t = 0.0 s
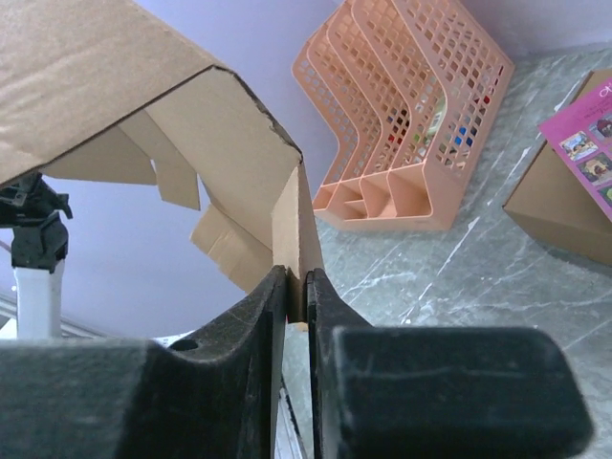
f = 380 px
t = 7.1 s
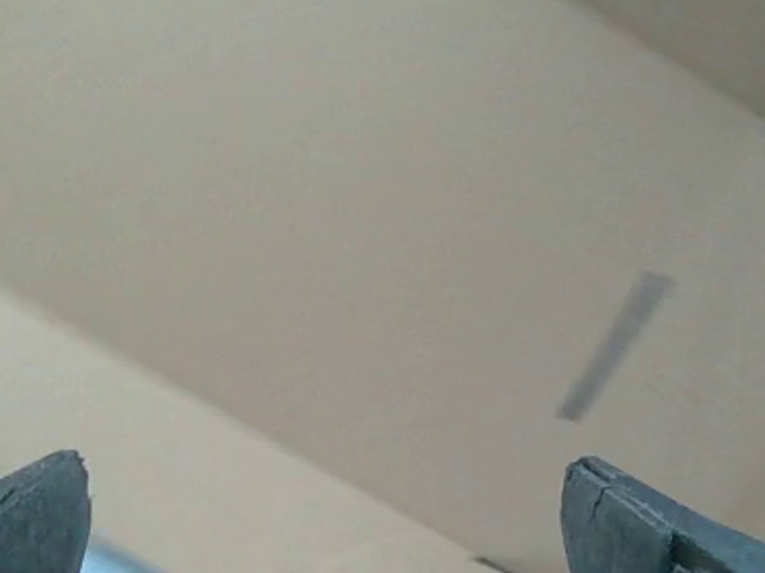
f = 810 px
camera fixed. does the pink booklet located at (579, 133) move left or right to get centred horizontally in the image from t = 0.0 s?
Left.
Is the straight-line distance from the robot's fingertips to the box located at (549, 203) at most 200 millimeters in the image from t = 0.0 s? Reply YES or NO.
NO.
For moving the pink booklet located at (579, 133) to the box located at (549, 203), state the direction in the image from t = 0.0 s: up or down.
Down.
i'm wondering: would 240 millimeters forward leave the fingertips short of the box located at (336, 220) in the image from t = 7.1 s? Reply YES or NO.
NO.
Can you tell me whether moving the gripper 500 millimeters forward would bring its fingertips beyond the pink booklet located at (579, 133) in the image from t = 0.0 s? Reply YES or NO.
YES.
